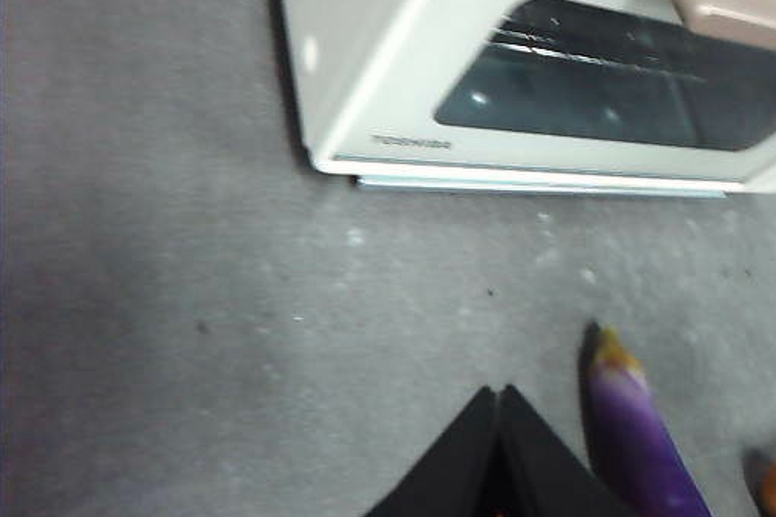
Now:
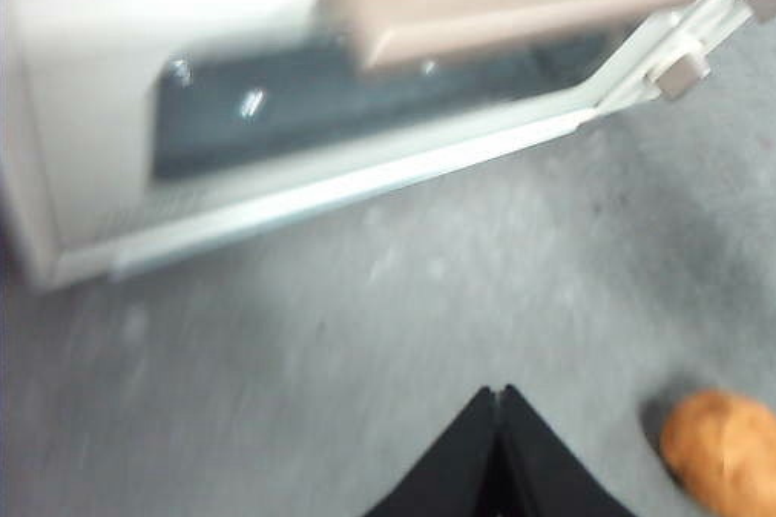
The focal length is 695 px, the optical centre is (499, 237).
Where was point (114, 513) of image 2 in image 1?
[310, 383]
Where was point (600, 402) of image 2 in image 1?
[710, 438]
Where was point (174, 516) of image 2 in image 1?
[354, 402]
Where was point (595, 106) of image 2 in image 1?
[742, 182]
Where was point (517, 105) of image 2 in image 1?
[694, 150]
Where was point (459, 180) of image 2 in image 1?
[615, 212]
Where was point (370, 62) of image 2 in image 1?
[691, 22]
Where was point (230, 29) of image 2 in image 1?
out of view
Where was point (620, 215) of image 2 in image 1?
[743, 284]
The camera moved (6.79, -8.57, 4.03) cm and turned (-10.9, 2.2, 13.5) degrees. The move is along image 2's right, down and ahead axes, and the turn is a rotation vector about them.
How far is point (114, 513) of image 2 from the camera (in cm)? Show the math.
In image 1: (310, 383)
Lens distortion: small
With the camera's turn undone = (310, 383) rotated by (10.9, -2.2, -13.5) degrees = (310, 293)
Disparity in y = 293 − 513 = -220 px
Pixels from centre = 293 − 237 = 56 px
Depth = (focal length × move down − pixels from centre × move ahead) / disparity = (695 × (-8.57) − 56 × 4.03) / (-220) = (-5956.15 − 225.68) / (-220) = -6181.83 / (-220) = 28.1 cm
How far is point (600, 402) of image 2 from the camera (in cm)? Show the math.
In image 1: (710, 438)
Lens distortion: small
With the camera's turn undone = (710, 438) rotated by (10.9, -2.2, -13.5) degrees = (700, 251)
Disparity in y = 251 − 402 = -151 px
Pixels from centre = 251 − 237 = 14 px
Depth = (focal length × move down − pixels from centre × move ahead) / disparity = (695 × (-8.57) − 14 × 4.03) / (-151) = (-5956.15 − 56.42) / (-151) = -6012.57 / (-151) = 39.8 cm
